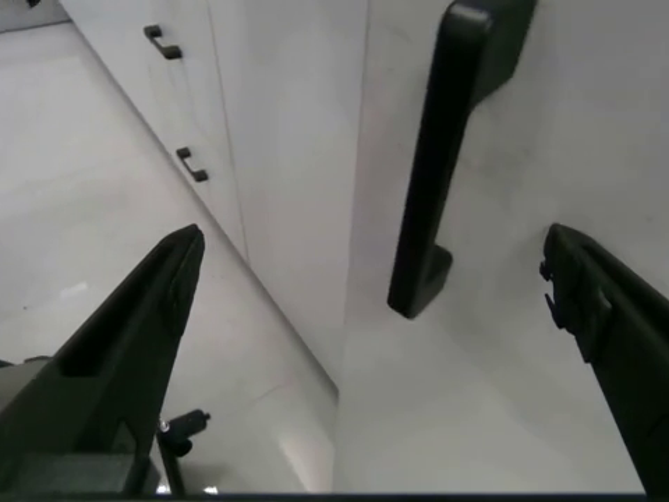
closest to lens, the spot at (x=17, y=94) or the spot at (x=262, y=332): the spot at (x=262, y=332)
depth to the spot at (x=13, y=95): 137.4 centimeters
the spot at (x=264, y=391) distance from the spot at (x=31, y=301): 50.8 centimeters
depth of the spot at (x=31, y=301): 86.9 centimeters
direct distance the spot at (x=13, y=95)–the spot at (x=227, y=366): 120.8 centimeters
